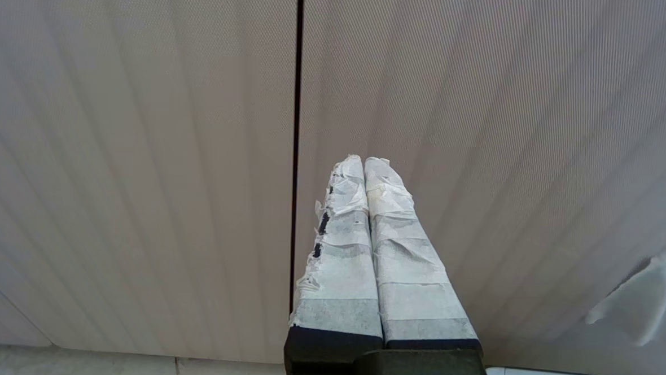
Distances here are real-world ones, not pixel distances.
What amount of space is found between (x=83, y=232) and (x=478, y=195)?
0.595 meters

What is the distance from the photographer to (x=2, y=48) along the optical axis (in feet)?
1.311

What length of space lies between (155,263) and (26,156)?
232 mm

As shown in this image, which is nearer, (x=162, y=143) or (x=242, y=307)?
(x=162, y=143)

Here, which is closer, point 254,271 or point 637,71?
point 637,71

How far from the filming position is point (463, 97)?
433mm

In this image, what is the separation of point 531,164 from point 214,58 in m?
0.416

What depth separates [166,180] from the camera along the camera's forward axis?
1.645 feet

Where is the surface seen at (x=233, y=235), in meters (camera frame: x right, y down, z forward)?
(-0.152, 0.073, 0.558)

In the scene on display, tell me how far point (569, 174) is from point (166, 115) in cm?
52.5

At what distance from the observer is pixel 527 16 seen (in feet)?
1.244

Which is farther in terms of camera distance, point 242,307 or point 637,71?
point 242,307

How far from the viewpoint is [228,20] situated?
0.380 m

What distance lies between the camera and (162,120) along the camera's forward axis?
44.7 cm

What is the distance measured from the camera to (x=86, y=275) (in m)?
0.621

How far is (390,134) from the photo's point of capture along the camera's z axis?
1.508 feet

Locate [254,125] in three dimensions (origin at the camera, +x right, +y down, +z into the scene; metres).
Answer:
(-0.097, -0.076, 0.451)

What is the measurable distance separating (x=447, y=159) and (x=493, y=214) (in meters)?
0.125

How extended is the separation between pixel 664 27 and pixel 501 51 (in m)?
0.162

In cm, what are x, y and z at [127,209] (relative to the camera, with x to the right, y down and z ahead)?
(-30.1, 3.2, 53.2)

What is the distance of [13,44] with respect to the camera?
1.303 ft
